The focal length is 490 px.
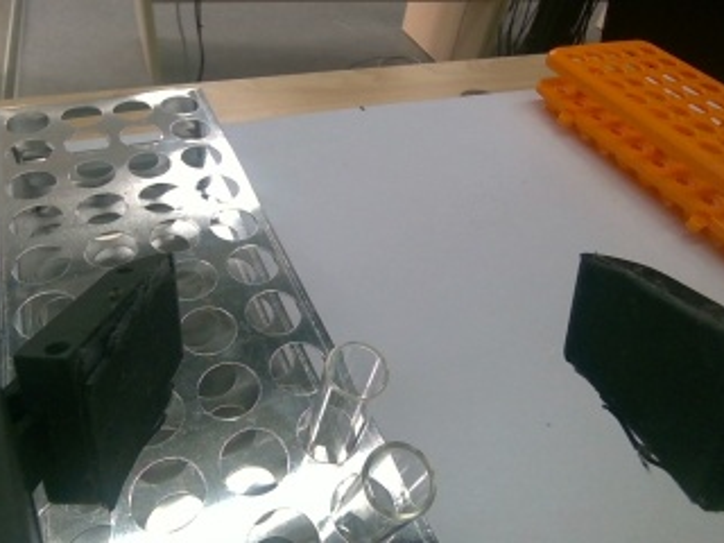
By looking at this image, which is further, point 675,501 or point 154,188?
point 675,501

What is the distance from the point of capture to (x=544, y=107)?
465mm

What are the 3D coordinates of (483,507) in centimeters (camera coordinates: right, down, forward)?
(5.1, 10.0, 21.2)

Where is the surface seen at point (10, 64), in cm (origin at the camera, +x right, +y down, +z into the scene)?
(-119.6, -70.5, 156.7)

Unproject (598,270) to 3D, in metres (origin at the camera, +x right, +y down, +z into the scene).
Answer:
(0.043, 0.000, 0.094)

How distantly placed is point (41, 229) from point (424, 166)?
0.868 feet

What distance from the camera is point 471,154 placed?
0.393m

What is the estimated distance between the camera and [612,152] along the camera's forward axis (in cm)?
41.3

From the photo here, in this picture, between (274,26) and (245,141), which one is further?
(274,26)

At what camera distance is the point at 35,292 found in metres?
0.157

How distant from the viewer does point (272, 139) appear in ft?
1.192

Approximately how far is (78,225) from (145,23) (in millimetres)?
1467

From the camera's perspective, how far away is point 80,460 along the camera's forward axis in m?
0.065

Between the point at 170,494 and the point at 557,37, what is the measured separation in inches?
60.74

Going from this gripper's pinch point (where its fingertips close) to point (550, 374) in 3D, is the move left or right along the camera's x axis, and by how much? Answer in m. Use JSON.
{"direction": "right", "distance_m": 0.098}

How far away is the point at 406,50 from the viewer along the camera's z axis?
2065mm

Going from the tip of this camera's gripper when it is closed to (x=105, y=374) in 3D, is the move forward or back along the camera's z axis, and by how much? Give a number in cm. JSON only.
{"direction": "back", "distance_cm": 4.8}

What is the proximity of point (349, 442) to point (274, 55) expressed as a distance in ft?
6.476

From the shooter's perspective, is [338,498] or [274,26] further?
[274,26]

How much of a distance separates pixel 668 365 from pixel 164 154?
20.5cm

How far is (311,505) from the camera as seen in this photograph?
0.424 ft

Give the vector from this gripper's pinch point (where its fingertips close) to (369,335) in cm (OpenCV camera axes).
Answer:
(0.3, 2.6, 14.6)

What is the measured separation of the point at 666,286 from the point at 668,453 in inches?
1.04

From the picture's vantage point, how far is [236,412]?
0.143 metres

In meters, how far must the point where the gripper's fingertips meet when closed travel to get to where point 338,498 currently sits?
0.057

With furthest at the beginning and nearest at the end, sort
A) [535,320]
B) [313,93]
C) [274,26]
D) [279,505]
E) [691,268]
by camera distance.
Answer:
[274,26]
[313,93]
[691,268]
[535,320]
[279,505]

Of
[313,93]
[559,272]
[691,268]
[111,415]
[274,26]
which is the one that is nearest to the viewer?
[111,415]
